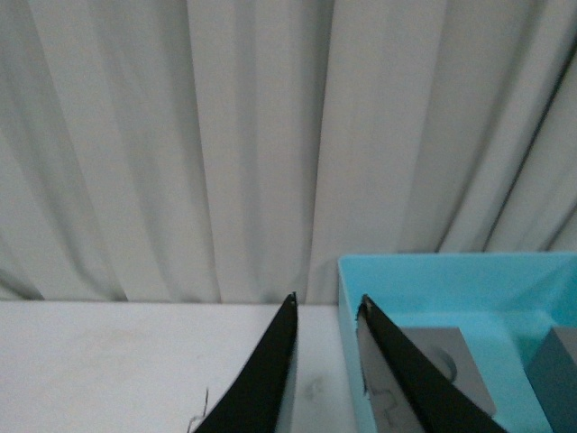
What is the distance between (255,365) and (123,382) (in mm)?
420

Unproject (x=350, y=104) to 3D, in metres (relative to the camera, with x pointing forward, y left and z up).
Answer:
(0.322, -0.056, 0.105)

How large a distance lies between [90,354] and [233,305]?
0.616 feet

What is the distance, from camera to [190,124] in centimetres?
35.8

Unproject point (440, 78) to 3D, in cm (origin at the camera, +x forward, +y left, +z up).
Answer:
(33.1, -14.1, 13.2)

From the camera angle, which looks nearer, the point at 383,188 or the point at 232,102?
the point at 232,102

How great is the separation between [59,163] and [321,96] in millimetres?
286

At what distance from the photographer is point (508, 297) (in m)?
0.486

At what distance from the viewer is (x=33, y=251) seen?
441 mm

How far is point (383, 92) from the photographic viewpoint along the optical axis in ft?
1.044

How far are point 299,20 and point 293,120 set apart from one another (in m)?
0.085

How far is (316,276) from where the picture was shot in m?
0.466

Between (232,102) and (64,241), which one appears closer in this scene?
(232,102)

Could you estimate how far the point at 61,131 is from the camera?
1.187 feet

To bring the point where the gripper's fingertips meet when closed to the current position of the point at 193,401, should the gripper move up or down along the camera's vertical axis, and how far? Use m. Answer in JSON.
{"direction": "down", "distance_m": 0.178}

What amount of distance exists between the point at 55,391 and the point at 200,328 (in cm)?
17.2

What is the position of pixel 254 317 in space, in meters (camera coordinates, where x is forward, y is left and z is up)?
(0.492, 0.046, -0.132)

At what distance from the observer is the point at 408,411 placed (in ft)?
0.220

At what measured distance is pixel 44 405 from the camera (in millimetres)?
391

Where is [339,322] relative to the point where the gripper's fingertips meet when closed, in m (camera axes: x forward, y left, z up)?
(0.364, -0.058, -0.109)

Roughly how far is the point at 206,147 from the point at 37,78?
0.543 feet

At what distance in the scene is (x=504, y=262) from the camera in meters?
0.454

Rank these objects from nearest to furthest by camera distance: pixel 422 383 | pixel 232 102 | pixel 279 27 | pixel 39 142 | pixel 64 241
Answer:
pixel 422 383, pixel 279 27, pixel 232 102, pixel 39 142, pixel 64 241

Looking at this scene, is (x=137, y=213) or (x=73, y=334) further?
(x=73, y=334)

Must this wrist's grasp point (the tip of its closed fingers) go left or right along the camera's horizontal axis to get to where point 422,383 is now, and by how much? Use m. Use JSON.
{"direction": "right", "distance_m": 0.016}

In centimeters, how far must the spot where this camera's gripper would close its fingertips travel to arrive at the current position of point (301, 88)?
26.8

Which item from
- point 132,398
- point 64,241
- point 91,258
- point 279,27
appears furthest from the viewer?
point 91,258
